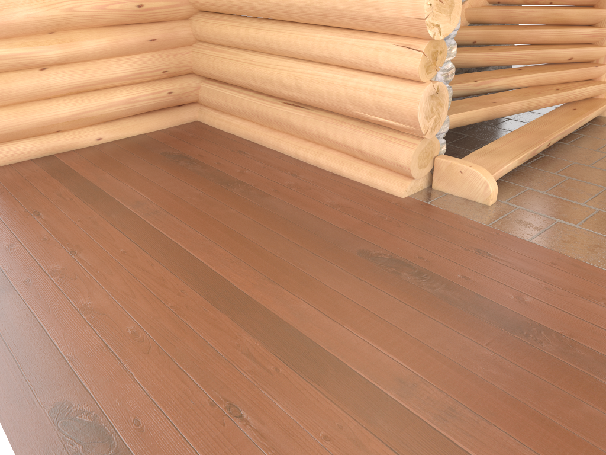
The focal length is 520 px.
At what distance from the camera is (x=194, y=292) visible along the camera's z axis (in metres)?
3.05

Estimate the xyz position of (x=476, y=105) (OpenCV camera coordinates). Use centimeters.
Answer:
(156, -110, 474)

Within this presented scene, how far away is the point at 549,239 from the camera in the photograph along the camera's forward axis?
3.50m

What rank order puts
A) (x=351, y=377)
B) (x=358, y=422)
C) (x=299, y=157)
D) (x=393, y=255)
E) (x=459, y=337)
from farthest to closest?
(x=299, y=157)
(x=393, y=255)
(x=459, y=337)
(x=351, y=377)
(x=358, y=422)

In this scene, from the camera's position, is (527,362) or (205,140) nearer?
(527,362)

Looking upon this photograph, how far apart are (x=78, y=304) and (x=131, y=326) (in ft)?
1.36

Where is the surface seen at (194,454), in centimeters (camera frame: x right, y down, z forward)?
(-42, 89, 206)

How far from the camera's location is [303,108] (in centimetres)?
488

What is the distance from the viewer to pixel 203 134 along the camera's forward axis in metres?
5.69

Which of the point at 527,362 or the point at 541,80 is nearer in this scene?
the point at 527,362

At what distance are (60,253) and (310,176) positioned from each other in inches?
82.2

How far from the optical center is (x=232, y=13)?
16.9ft

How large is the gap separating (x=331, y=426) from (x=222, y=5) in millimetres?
4234

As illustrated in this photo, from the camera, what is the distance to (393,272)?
319 centimetres

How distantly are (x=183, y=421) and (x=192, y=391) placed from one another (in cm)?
17

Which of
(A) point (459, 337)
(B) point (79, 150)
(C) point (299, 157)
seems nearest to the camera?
(A) point (459, 337)

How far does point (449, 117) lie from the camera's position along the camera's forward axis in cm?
443

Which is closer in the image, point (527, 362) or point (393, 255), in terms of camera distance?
point (527, 362)

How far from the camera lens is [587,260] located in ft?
10.7

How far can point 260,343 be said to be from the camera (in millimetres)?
2641

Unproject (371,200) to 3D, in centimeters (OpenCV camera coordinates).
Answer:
(54, -21, 410)

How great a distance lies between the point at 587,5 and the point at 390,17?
11.1ft

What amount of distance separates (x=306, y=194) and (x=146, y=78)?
257 cm
